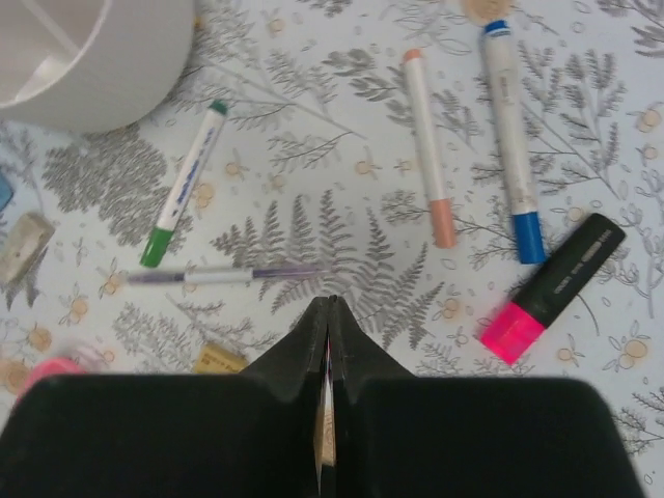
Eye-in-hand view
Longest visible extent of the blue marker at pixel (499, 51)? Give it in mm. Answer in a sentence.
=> From one end to the other, the blue marker at pixel (499, 51) is roughly 143 millimetres.
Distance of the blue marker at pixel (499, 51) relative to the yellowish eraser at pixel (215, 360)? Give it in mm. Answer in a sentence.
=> Taking depth into account, the yellowish eraser at pixel (215, 360) and the blue marker at pixel (499, 51) are 263 millimetres apart.
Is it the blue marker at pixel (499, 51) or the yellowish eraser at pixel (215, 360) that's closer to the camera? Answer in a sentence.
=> When the blue marker at pixel (499, 51) and the yellowish eraser at pixel (215, 360) are compared by distance to the camera, the closer is the blue marker.
